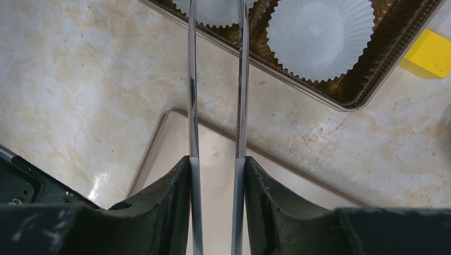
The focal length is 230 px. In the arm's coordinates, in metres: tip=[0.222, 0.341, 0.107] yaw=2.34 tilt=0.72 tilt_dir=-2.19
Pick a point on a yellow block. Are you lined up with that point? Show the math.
Yellow block: pixel (426, 60)
Where the gripper would land, going straight down: (235, 134)
Error right in the image ≈ 0.152 m
Error up in the image ≈ 0.069 m
Image right, in the arm's axes = (cos(yaw), sin(yaw)) = (cos(2.34), sin(2.34)) = (-0.696, 0.718)
Image up, in the arm's axes = (-sin(yaw), cos(yaw)) = (-0.718, -0.696)
Move = error right × image right + error up × image up = 0.152 × (-0.696, 0.718) + 0.069 × (-0.718, -0.696) = (-0.155, 0.061) m
Target = tip + move = (0.222, 0.341) + (-0.155, 0.061) = (0.067, 0.402) m
Length of the move = √((-0.155)² + 0.061²) = 0.167 m
Lined up (within 0.02 m)? 0.167 ≥ 0.02, so no
